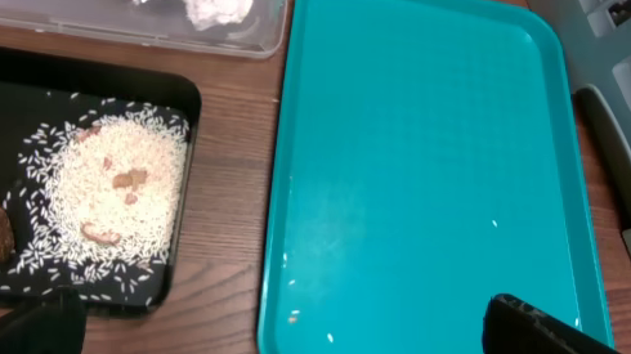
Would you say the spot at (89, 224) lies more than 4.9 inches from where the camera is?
Yes.
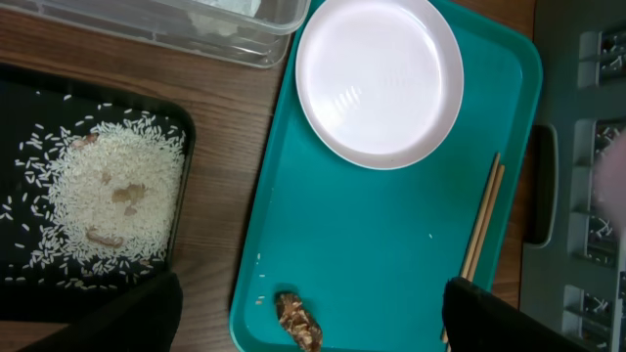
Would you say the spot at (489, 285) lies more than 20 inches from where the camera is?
No.
